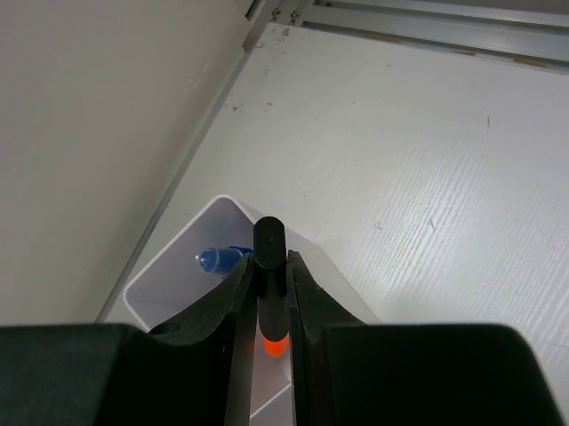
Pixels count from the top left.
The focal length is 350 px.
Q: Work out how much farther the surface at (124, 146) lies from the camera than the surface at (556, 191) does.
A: 12.6 cm
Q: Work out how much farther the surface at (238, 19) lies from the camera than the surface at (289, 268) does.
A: 29.3 cm
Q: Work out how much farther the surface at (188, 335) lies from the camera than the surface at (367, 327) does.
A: 3.3 cm
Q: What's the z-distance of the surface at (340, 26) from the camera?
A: 38.4 cm
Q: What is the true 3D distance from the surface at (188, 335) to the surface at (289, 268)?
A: 5.8 cm
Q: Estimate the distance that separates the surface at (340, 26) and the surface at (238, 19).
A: 12.2 cm
